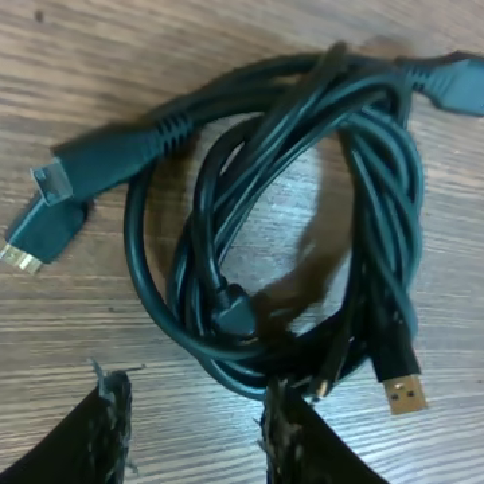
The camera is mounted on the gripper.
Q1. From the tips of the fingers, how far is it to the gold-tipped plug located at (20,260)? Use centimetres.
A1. 7.1 centimeters

